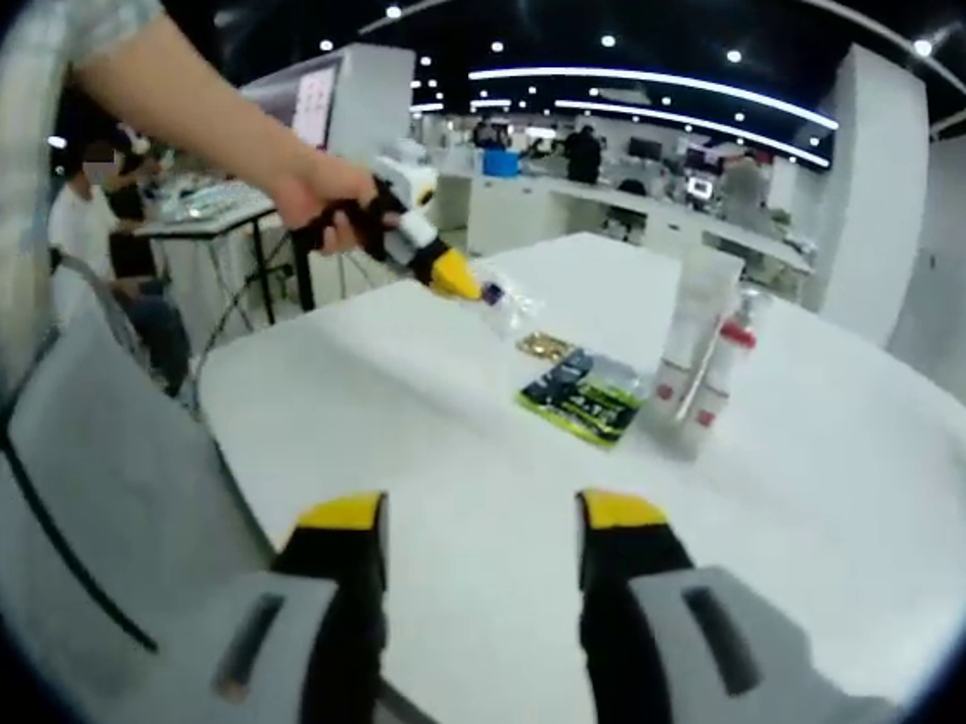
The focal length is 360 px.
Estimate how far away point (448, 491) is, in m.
0.261
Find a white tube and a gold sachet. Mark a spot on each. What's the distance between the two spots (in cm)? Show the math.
White tube: pixel (690, 334), depth ≈ 28.2 cm
Gold sachet: pixel (541, 344), depth ≈ 47.2 cm
Offset across the image ≈ 10.6 cm
Depth offset = 47.2 − 28.2 = 19.0 cm
Total distance = √(offset across the image² + depth offset²) = √(10.6² + 19.0²) = 21.8 cm
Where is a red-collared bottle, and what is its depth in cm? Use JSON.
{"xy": [723, 365], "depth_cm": 25.8}
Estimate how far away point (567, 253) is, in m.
0.896
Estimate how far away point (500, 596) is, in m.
0.185
